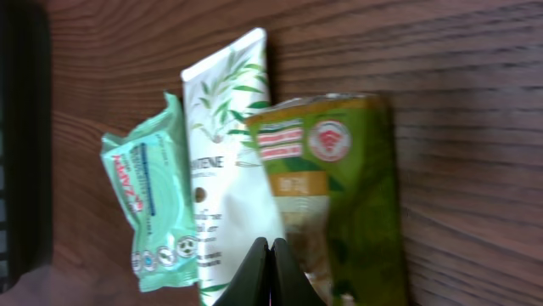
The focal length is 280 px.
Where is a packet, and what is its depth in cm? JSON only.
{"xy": [144, 157], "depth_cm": 18.5}
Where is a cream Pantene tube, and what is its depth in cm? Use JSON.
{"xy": [225, 81], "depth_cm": 15.0}
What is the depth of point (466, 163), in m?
0.117
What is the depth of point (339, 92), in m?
0.142
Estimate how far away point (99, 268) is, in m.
0.292
